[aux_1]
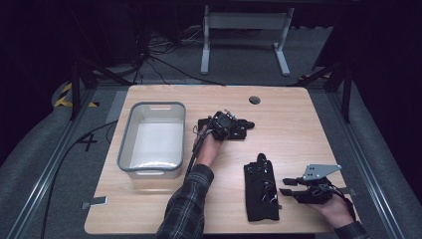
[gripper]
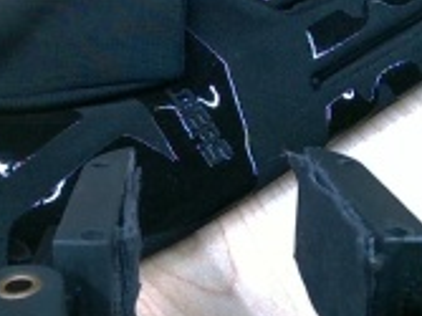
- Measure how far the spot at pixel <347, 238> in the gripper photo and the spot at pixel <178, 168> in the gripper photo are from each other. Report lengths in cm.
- About 7 centimetres
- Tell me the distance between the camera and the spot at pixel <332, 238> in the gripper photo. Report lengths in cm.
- About 8 centimetres
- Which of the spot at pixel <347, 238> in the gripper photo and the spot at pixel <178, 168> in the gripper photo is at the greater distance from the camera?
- The spot at pixel <178, 168> in the gripper photo
